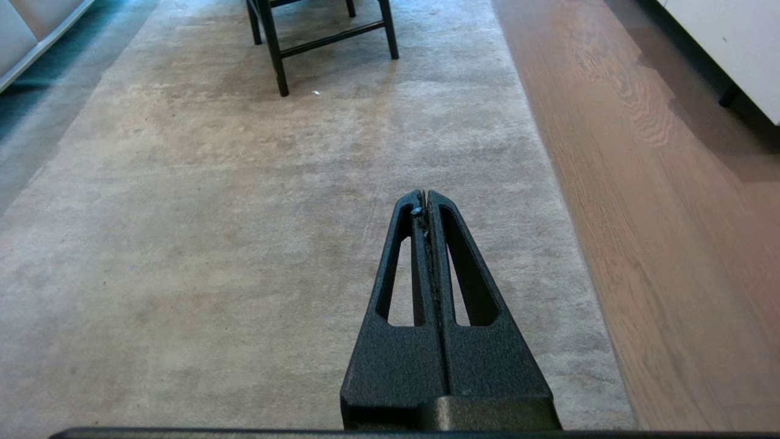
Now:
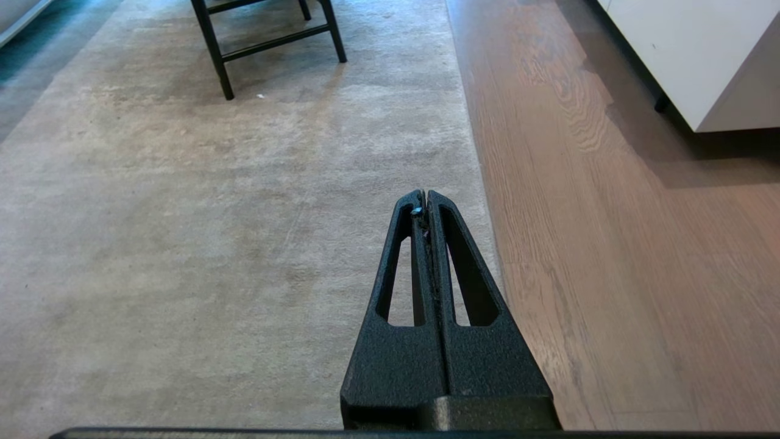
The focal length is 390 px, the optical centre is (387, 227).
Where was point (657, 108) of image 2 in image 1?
[722, 103]
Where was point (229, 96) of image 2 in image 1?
[284, 93]
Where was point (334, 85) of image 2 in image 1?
[389, 81]
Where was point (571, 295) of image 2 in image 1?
[661, 289]
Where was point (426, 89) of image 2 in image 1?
[483, 85]
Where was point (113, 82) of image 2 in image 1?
[163, 80]
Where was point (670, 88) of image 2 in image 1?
[746, 82]
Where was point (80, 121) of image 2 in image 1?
[135, 119]
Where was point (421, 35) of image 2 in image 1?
[470, 31]
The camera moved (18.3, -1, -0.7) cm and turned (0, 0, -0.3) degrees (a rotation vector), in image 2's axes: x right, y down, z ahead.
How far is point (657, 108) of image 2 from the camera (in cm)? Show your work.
In image 1: (722, 103)
Lens distortion: small
Corrected for the turn = (722, 103) rotated by (0, 0, 0.3) degrees = (723, 105)
Shift in x = 723 - 657 = 66 px
Pixels from centre = 723 - 387 = 336 px
Depth = (focal length · move right - pixels from centre · move ahead) / shift = (390 · 18.3 - 336 · (-0.7)) / 66 = (7137 - (-235.2)) / 66 = 7372.2 / 66 = 111.7 cm
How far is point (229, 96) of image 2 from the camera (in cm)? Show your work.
In image 1: (284, 93)
Lens distortion: small
Corrected for the turn = (284, 93) rotated by (0, 0, 0.3) degrees = (285, 92)
Shift in x = 285 - 229 = 56 px
Pixels from centre = 285 - 387 = -102 px
Depth = (focal length · move right - pixels from centre · move ahead) / shift = (390 · 18.3 - (-102) · (-0.7)) / 56 = (7137 - 71.4) / 56 = 7065.6 / 56 = 126.2 cm
